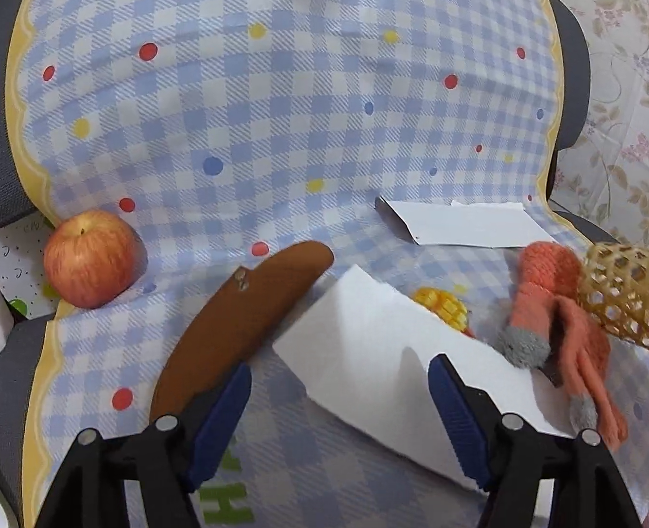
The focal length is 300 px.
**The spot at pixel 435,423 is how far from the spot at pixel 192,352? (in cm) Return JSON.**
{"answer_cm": 12.6}

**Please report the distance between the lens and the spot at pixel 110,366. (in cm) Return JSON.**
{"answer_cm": 14.4}

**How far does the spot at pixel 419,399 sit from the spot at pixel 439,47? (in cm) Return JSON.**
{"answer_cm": 27.3}

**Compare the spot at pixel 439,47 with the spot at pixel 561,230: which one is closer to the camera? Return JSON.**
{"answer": "spot at pixel 439,47"}

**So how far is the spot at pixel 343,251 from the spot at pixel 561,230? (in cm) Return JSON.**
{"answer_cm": 29.3}

